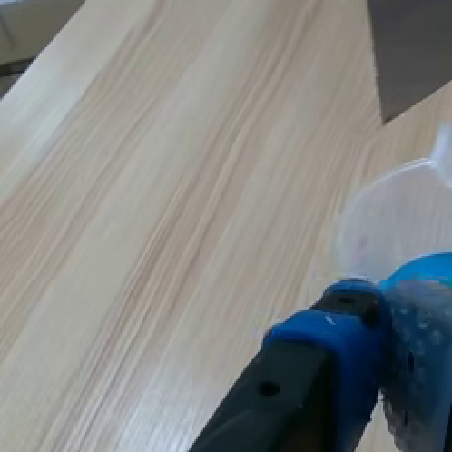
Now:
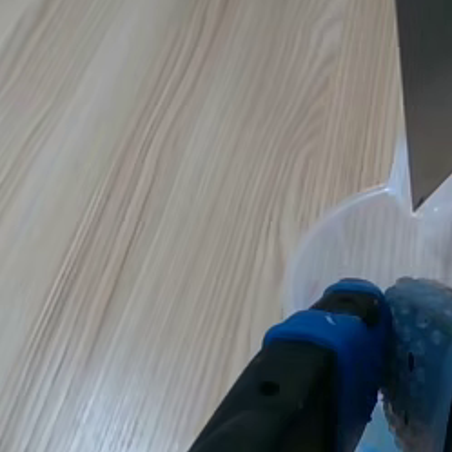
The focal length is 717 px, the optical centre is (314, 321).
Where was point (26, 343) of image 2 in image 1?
[121, 292]
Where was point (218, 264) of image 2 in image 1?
[287, 235]
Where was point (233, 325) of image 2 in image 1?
[295, 285]
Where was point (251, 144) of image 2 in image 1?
[322, 138]
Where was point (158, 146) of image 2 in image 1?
[242, 137]
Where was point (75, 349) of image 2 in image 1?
[161, 298]
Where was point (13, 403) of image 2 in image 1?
[108, 338]
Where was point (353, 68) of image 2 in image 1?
hidden
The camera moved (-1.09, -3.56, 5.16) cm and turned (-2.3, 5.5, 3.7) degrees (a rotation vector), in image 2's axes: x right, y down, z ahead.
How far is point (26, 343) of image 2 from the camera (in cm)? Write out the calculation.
Match in image 1: (121, 292)
Lens distortion: small
With the camera's turn undone = (121, 292) rotated by (2.3, -5.5, -3.7) degrees = (42, 277)
Shift in y = 277 - 343 = -66 px
Pixels from centre = 277 - 321 = -44 px
Depth = (focal length · move down - pixels from centre · move ahead) / shift = (717 · (-3.56) - (-44) · 5.16) / (-66) = (-2552.52 - (-227.04)) / (-66) = -2325.48 / (-66) = 35.2 cm
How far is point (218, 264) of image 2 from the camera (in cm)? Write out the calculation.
Match in image 1: (287, 235)
Lens distortion: small
With the camera's turn undone = (287, 235) rotated by (2.3, -5.5, -3.7) degrees = (211, 209)
Shift in y = 209 - 264 = -55 px
Pixels from centre = 209 - 321 = -112 px
Depth = (focal length · move down - pixels from centre · move ahead) / shift = (717 · (-3.56) - (-112) · 5.16) / (-55) = (-2552.52 - (-577.92)) / (-55) = -1974.6 / (-55) = 35.9 cm
